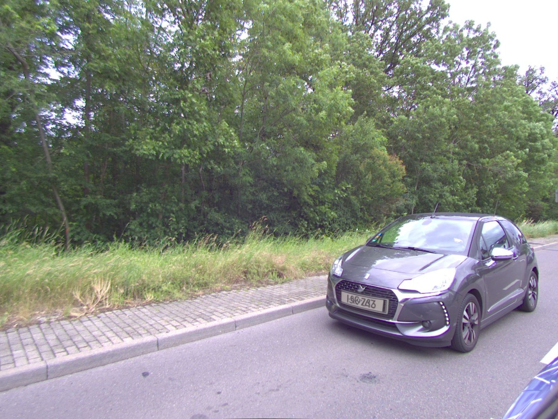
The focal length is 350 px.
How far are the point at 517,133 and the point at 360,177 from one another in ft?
49.3

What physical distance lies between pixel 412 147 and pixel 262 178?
41.7 ft

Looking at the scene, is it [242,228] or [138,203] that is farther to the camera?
[242,228]

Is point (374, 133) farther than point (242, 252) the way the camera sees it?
Yes

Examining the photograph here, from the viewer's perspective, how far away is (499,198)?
28012 millimetres

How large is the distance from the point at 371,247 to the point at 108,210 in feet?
30.8

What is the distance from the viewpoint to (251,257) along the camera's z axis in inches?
249

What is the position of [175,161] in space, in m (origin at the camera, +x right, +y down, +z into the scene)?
(-3.12, -1.39, 10.27)

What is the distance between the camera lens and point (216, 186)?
13724 mm

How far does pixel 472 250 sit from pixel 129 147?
1027cm

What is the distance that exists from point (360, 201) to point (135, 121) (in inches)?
426

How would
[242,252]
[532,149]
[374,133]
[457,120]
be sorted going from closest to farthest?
[242,252]
[374,133]
[457,120]
[532,149]

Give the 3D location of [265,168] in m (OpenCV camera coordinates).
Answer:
(-0.57, -1.66, 14.70)

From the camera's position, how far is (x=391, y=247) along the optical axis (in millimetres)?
4519

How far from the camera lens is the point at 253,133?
47.9 feet

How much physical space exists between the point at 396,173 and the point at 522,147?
15.2 metres

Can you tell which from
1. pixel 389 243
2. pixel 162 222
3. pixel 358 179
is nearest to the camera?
pixel 389 243

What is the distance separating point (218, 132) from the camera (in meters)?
10.7

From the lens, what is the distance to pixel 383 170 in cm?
1627

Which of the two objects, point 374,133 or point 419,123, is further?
point 419,123

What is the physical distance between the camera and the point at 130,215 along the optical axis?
44.8ft

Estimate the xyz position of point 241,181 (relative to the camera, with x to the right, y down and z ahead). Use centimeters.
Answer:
(-143, -102, 1295)

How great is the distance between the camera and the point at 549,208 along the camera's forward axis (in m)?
47.5
